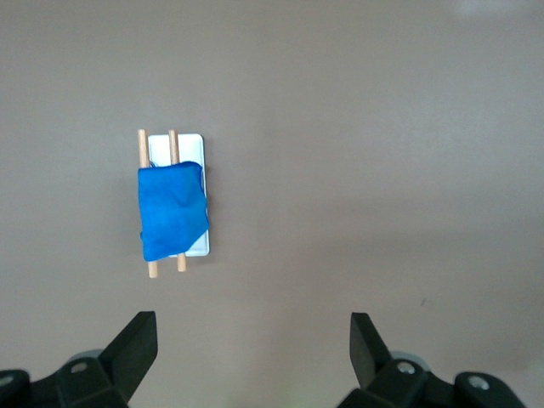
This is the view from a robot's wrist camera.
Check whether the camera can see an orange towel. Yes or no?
no
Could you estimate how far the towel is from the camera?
Roughly 54.3 cm.
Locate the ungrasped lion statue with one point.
This photo doesn't show any ungrasped lion statue.
